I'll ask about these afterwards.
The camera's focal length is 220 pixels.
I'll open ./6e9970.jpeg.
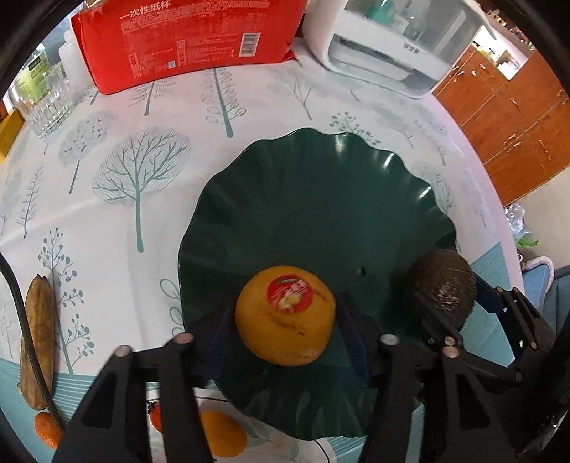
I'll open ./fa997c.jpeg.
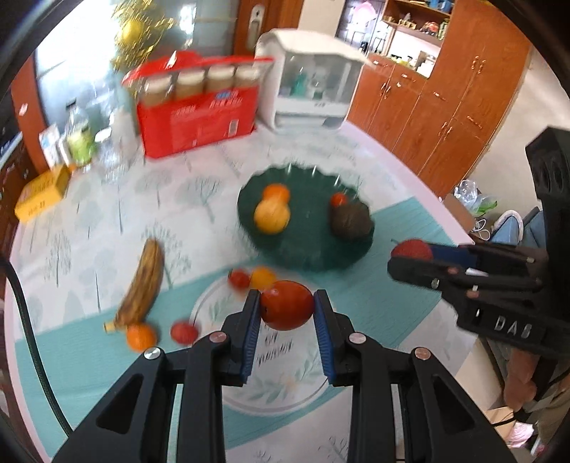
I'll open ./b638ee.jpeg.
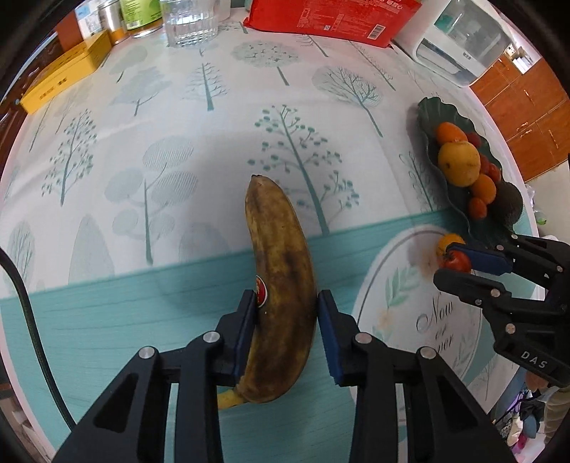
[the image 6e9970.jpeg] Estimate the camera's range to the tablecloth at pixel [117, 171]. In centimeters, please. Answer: About 14.7 cm from the camera.
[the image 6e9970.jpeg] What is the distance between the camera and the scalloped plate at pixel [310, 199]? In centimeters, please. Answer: About 16.5 cm.
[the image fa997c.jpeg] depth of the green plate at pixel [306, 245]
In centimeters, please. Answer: I'd estimate 34.6 cm.
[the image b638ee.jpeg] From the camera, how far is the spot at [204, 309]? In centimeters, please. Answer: About 13.2 cm.
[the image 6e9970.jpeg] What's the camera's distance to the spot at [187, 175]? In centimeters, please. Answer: Depth: 16.0 cm.
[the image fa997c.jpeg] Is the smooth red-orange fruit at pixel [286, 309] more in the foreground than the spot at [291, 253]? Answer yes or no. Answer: yes
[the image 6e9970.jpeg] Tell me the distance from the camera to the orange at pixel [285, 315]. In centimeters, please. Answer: Around 8.7 cm.
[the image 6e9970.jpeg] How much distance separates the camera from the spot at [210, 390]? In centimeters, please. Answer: That's 11.6 cm.
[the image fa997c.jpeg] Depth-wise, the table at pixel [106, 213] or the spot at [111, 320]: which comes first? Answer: It looks like the spot at [111, 320] is nearer.
